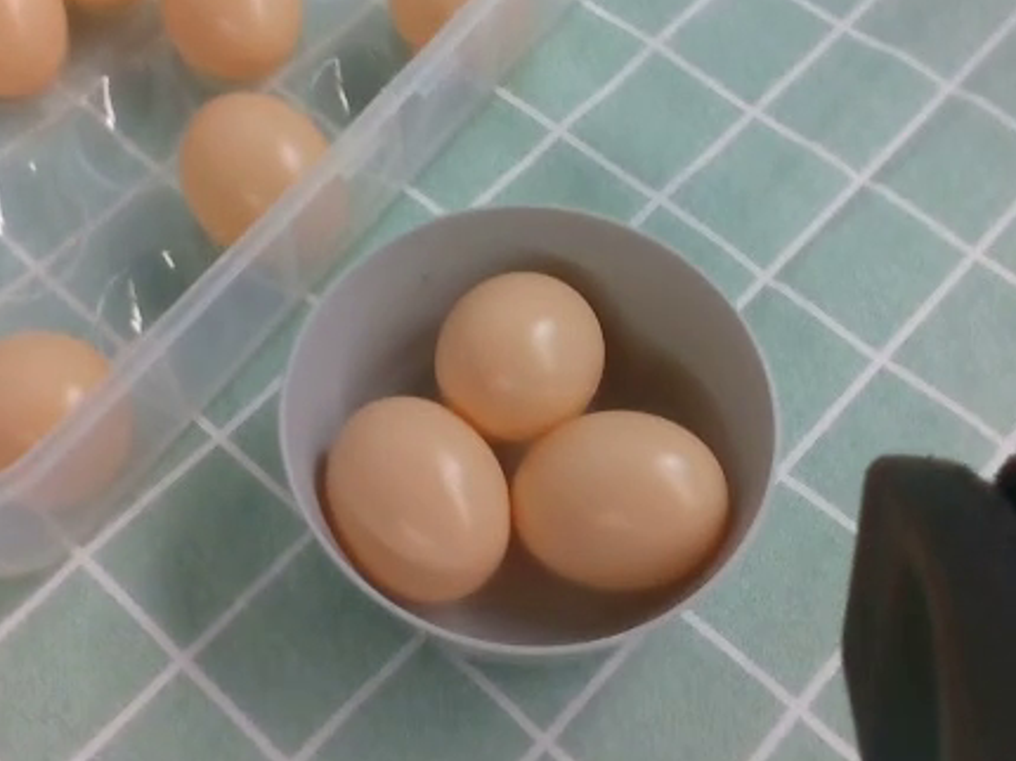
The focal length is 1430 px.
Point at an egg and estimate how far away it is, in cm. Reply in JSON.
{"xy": [417, 488], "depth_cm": 33.3}
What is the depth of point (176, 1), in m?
0.433
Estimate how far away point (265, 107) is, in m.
0.403
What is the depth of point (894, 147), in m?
0.429
